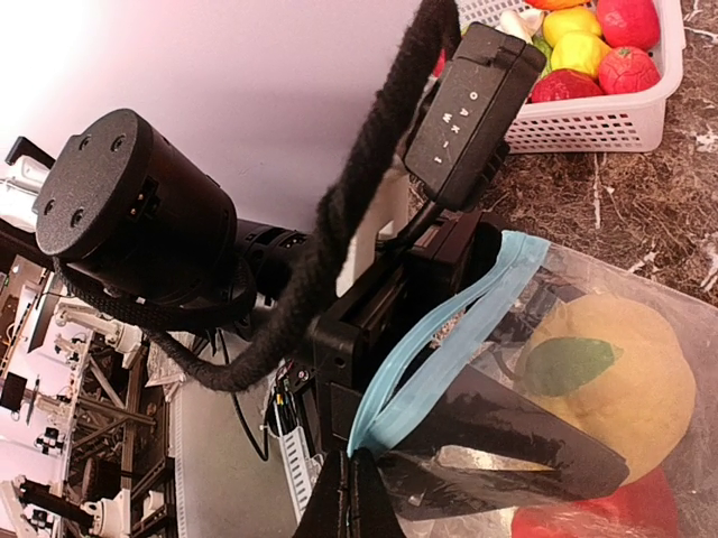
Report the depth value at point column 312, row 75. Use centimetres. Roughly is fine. Estimated at 54 cm.
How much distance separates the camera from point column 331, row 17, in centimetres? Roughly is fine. Estimated at 49 cm.
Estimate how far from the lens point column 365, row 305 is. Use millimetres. Point column 365, row 305 sits about 118 mm away.
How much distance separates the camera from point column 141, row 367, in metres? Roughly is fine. It's roughly 3.57 m from the lens.
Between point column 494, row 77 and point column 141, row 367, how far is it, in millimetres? Somewhere around 4274 mm.
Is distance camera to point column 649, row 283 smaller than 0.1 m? no
